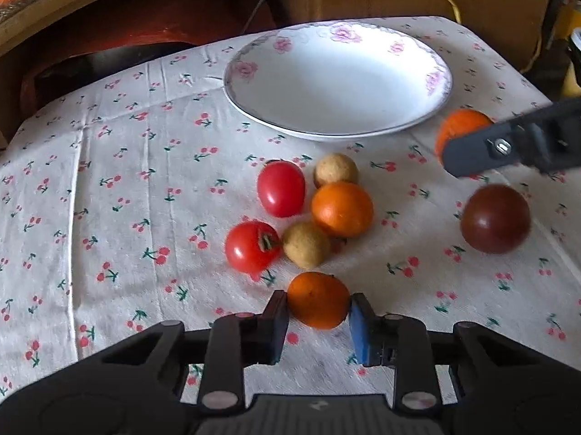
**Question:** How wide do my fingers need to spread to hold the red tomato located at <282, 183>?
**Answer:** about 29 millimeters

**Question:** Could you tell me the width of the small tan fruit located at <305, 242>?
**Answer:** about 26 millimeters

**Question:** Camera-to-flowered white plate located at <345, 78> range?
**Answer:** about 287 millimeters

**Question:** Hey, which is nearer the camera, the red tomato located at <282, 183> or the tangerine located at <317, 298>?
**Answer:** the tangerine

